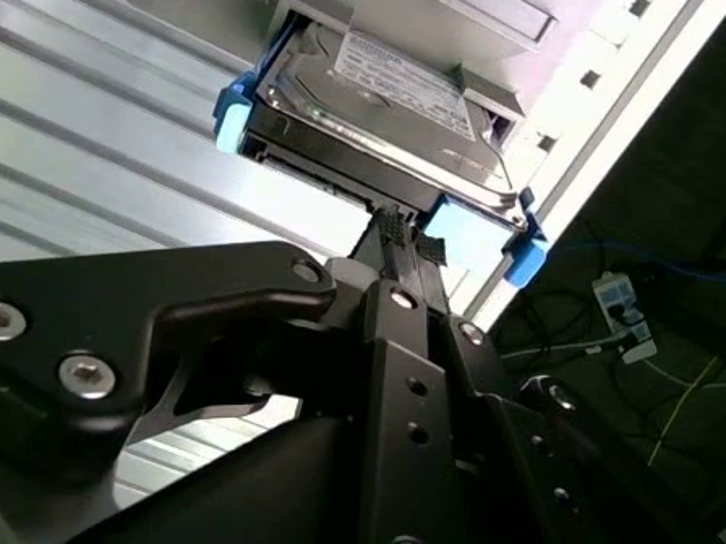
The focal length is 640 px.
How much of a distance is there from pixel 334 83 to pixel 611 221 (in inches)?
45.34

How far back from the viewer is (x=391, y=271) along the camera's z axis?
0.143 meters

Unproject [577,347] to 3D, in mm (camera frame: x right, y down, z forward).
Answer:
(477, 168, 1420)

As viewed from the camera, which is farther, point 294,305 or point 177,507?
point 294,305

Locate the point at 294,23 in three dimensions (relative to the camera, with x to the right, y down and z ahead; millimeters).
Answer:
(-31, -111, 289)

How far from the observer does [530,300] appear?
4.524ft

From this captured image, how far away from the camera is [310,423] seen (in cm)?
8.8

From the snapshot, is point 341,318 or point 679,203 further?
point 679,203

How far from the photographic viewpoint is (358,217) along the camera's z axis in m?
0.390

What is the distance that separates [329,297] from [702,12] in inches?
11.97

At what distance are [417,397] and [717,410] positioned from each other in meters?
1.644

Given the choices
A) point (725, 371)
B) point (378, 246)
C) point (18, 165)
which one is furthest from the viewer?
point (725, 371)

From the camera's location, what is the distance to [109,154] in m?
0.374

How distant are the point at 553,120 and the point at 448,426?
29.9cm

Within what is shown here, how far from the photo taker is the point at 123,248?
0.407 metres

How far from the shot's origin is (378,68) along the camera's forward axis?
0.897ft

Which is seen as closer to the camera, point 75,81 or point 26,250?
point 75,81

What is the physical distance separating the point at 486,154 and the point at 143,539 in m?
0.210

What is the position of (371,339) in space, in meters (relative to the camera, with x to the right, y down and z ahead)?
(0.001, 0.011, 0.105)

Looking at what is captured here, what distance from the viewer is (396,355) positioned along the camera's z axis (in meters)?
0.099

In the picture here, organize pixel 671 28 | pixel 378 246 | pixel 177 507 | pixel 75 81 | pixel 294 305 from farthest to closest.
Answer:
pixel 75 81
pixel 671 28
pixel 378 246
pixel 294 305
pixel 177 507

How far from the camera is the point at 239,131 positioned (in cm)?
19.5

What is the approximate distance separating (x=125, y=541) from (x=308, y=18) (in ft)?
0.898
